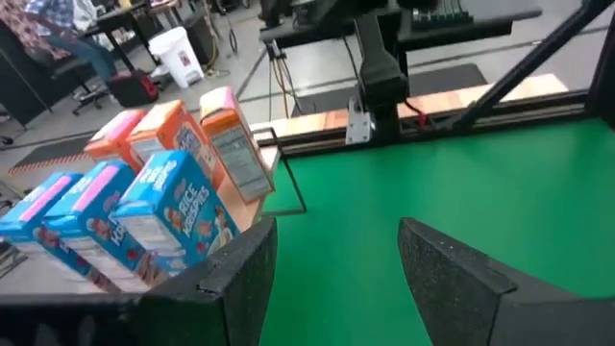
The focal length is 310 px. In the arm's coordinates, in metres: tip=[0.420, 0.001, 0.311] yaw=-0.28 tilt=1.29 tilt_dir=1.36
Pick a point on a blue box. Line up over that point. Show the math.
Blue box: pixel (35, 240)
Going straight down, the gripper lands: below the image
Offset right in the image ~ -0.276 m
Offset up in the image ~ 0.106 m
Image right, in the arm's axes = (cos(yaw), sin(yaw)) = (cos(-0.28), sin(-0.28)) = (0.961, -0.276)
Image up, in the arm's axes = (-sin(yaw), cos(yaw)) = (0.276, 0.961)
Move = offset right * image right + offset up * image up = -0.276 * (0.961, -0.276) + 0.106 * (0.276, 0.961) = (-0.236, 0.178) m
Target = tip + move = (0.420, 0.001) + (-0.236, 0.178) = (0.184, 0.179) m
Distance to move = sqrt((-0.236)**2 + 0.178**2) = 0.296 m
Lined up to begin with (within 0.02 m)? 0.296 >= 0.02, so no
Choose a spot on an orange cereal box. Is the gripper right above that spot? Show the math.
Orange cereal box: pixel (225, 128)
Going straight down, the gripper lands: below the image
Offset right in the image ~ -0.115 m
Offset up in the image ~ 0.215 m
Image right, in the arm's axes = (cos(yaw), sin(yaw)) = (cos(-0.28), sin(-0.28)) = (0.961, -0.276)
Image up, in the arm's axes = (-sin(yaw), cos(yaw)) = (0.276, 0.961)
Move = offset right * image right + offset up * image up = -0.115 * (0.961, -0.276) + 0.215 * (0.276, 0.961) = (-0.051, 0.238) m
Target = tip + move = (0.420, 0.001) + (-0.051, 0.238) = (0.369, 0.239) m
Distance to move = sqrt((-0.051)**2 + 0.238**2) = 0.243 m
Lined up (within 0.02 m)? 0.243 >= 0.02, so no
